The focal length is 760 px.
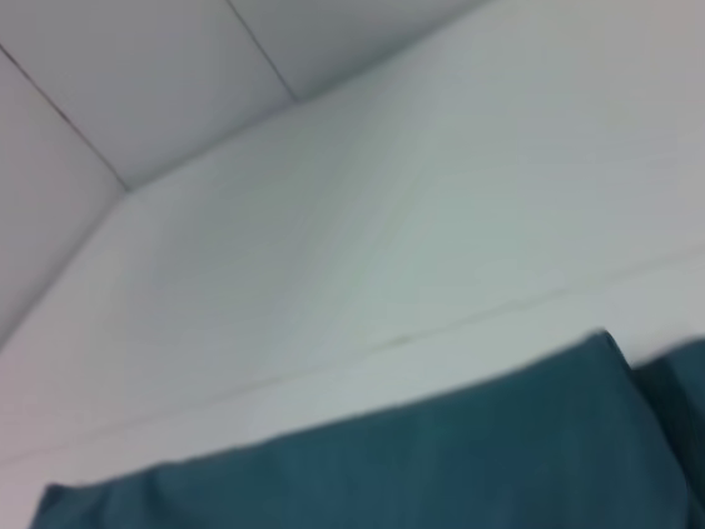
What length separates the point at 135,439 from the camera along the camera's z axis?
630 millimetres

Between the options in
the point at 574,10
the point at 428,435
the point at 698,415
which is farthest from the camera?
the point at 574,10

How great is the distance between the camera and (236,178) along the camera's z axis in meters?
1.000

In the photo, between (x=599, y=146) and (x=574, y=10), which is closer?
(x=599, y=146)

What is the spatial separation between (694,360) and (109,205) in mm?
1111

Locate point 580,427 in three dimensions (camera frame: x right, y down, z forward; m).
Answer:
(0.106, 0.076, 0.355)

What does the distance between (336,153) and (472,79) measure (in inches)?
6.81

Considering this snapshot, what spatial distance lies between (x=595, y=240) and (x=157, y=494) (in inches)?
13.57

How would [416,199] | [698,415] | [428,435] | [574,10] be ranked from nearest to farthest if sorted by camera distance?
[698,415] → [428,435] → [416,199] → [574,10]

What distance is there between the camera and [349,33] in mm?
1002

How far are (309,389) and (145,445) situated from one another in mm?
168

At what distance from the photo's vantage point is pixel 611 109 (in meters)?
0.566

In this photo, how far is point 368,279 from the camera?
0.593m

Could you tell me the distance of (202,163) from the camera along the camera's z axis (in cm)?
115.7

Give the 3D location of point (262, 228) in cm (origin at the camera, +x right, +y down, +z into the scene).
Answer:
(-9.7, -3.9, 81.3)

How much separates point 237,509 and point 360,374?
114mm

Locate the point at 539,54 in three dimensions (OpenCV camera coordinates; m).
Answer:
(0.176, -0.199, 0.718)

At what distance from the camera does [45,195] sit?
3.937 feet

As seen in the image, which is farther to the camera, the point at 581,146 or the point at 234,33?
the point at 234,33

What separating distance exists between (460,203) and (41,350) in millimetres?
604

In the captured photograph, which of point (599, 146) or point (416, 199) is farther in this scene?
point (416, 199)

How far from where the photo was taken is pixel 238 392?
1.920ft

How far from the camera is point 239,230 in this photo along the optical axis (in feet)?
2.784
